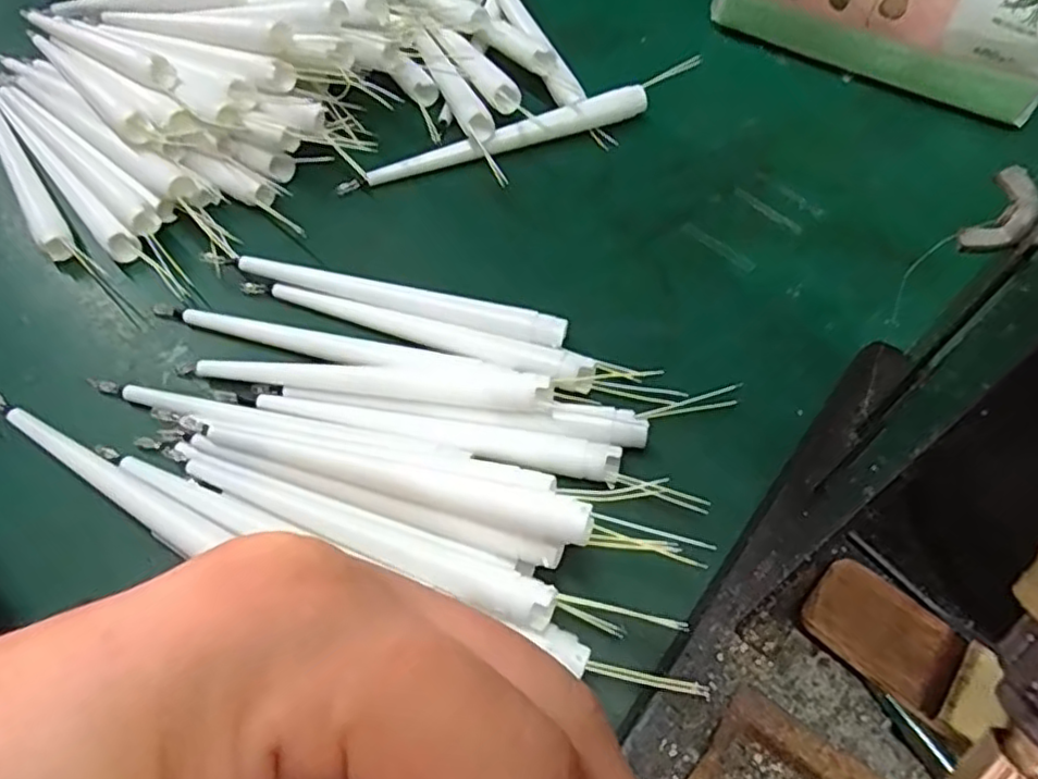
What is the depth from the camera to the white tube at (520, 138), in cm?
27.3
